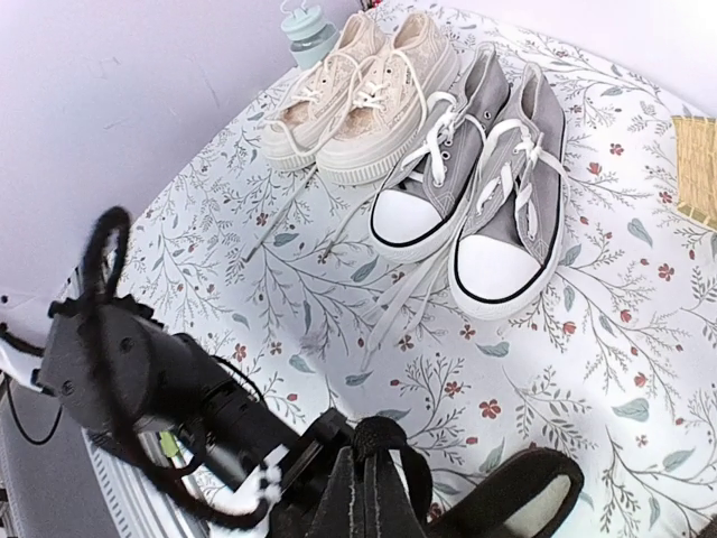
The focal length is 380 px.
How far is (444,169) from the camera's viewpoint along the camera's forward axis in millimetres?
332

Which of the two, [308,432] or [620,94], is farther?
[620,94]

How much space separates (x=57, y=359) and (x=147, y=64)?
1.785 ft

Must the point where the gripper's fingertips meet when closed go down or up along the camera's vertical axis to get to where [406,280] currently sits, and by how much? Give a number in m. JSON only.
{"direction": "up", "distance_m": 0.040}

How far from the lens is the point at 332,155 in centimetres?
38.6

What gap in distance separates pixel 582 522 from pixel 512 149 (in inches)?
12.29

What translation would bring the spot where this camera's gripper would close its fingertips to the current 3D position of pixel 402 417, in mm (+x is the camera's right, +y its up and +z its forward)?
(34, -74, 208)

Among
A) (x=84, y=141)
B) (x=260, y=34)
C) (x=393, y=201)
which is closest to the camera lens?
(x=393, y=201)

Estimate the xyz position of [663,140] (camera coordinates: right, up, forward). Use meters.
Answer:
(0.329, 0.137, 0.308)

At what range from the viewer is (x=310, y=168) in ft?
1.508

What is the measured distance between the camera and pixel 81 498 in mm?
377

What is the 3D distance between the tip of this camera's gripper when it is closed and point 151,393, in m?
0.094

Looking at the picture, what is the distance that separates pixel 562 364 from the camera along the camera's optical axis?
272mm

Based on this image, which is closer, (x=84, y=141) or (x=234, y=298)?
(x=234, y=298)

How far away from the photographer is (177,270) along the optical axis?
1.555 ft

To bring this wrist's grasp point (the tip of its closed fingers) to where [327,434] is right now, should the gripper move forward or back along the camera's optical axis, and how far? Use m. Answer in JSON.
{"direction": "forward", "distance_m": 0.092}

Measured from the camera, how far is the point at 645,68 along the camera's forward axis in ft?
1.114

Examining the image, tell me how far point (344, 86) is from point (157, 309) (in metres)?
0.373

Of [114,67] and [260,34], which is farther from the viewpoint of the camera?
[260,34]

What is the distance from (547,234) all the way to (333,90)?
11.73 inches

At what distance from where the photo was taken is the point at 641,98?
33.6cm

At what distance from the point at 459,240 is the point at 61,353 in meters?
0.288

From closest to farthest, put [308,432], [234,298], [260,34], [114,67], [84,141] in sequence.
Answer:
[308,432], [234,298], [114,67], [84,141], [260,34]

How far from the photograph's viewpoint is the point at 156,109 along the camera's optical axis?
0.543 m

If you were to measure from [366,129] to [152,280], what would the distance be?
0.357 meters

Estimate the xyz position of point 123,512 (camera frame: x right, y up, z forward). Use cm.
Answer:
(-29.8, -30.9, 34.7)

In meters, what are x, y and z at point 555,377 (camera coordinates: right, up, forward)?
(0.156, -0.089, 0.271)
